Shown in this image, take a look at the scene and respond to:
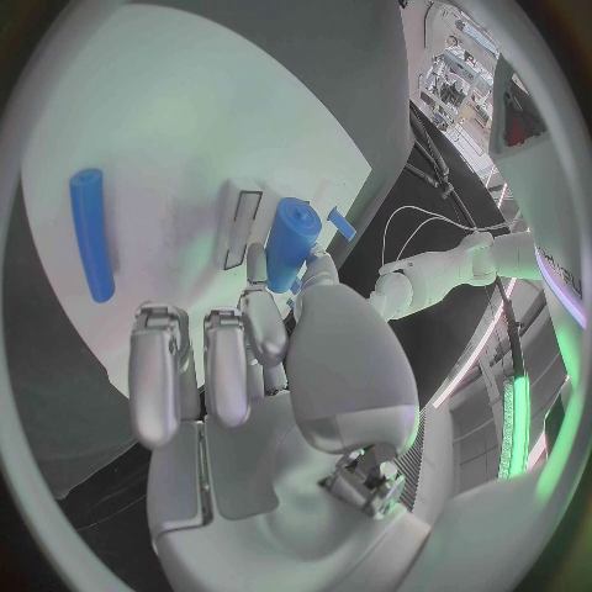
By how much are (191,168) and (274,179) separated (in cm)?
6.8

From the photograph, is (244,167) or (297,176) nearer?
(244,167)

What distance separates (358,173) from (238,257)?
22.2cm

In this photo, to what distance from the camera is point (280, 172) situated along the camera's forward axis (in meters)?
0.12

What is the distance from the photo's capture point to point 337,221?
0.22 metres

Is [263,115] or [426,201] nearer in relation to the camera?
[263,115]

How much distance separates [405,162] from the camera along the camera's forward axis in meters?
0.44

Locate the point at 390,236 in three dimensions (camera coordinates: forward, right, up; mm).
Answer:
(608, 422, 200)

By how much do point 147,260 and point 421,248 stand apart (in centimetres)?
80.8

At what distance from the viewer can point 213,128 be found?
0.211 feet

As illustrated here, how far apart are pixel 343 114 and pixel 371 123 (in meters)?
0.08

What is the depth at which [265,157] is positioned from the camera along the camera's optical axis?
0.10 meters

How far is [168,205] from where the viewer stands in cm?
7.2

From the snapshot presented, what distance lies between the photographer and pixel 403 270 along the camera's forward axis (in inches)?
13.63

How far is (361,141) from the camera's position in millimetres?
173

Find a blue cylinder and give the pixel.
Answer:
(287, 241)

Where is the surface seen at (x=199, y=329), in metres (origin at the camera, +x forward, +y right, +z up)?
(0.173, -0.105, -0.032)

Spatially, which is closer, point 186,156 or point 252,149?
point 186,156
